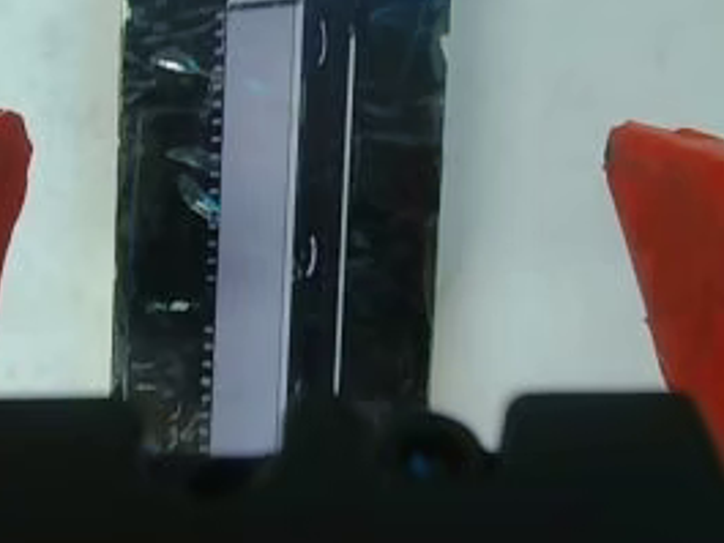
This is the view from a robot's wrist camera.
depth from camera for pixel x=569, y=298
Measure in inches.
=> 6.9
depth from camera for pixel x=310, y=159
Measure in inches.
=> 5.2
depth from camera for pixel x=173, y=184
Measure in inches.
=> 5.1
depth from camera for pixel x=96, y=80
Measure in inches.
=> 5.9
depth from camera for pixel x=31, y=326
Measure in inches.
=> 6.1
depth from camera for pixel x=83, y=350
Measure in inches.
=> 6.2
